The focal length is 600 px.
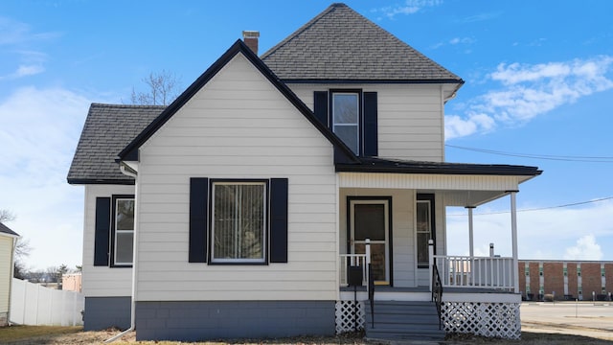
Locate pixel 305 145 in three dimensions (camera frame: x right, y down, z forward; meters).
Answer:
(-0.03, -0.57, 12.44)

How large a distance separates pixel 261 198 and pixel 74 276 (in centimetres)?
1926

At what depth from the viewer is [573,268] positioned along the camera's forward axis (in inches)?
2670

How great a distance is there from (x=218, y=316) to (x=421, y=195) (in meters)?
6.16

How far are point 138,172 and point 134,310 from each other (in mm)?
2859

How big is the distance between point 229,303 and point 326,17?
968 centimetres

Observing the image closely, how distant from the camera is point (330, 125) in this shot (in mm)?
15234

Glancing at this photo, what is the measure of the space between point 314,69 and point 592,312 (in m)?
34.3

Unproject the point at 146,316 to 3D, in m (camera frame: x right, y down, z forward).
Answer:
(-3.21, 2.88, 11.98)

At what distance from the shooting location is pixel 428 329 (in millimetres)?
11914

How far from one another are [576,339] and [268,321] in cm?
667

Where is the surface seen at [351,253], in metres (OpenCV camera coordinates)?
(1.11, 1.98, 14.69)

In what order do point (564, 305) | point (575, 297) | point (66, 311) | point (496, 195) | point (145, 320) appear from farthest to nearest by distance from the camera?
1. point (575, 297)
2. point (564, 305)
3. point (66, 311)
4. point (496, 195)
5. point (145, 320)

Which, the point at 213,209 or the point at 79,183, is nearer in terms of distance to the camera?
the point at 213,209

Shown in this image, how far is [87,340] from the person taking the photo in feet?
41.3

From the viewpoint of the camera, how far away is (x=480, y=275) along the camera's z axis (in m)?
13.1

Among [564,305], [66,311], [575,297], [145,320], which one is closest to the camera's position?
[145,320]

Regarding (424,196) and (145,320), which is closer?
(145,320)

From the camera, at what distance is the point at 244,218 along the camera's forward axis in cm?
1241

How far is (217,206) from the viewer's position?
12398mm

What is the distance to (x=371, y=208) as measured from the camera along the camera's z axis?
1491 cm

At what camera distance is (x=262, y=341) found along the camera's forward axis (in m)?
11.7

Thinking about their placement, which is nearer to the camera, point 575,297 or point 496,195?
point 496,195
